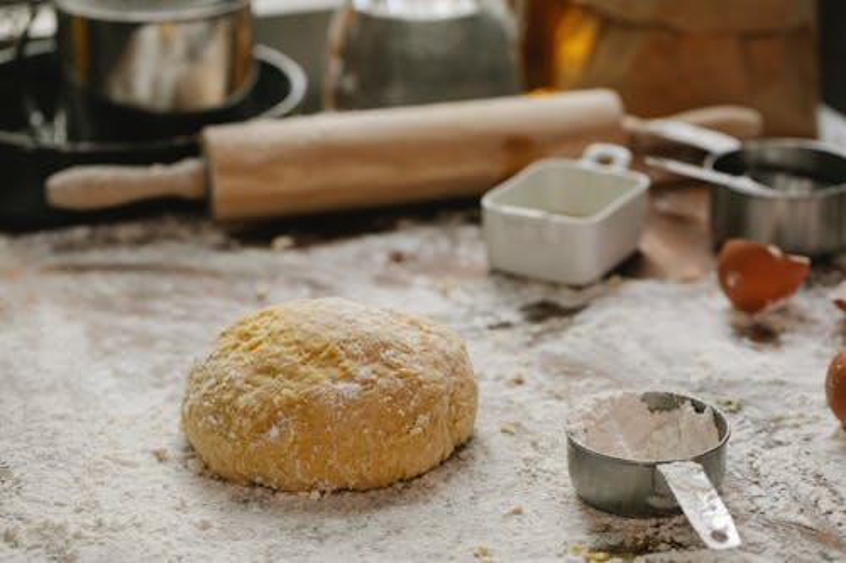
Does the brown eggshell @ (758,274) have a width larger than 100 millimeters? no
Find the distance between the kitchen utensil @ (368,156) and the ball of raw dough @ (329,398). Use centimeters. 31.3 centimeters
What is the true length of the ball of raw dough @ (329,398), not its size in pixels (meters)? 0.128 meters
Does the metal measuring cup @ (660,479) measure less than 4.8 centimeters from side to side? no
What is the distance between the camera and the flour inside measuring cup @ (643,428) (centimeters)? 88.4 centimeters
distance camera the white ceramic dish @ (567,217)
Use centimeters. 110.2 centimeters
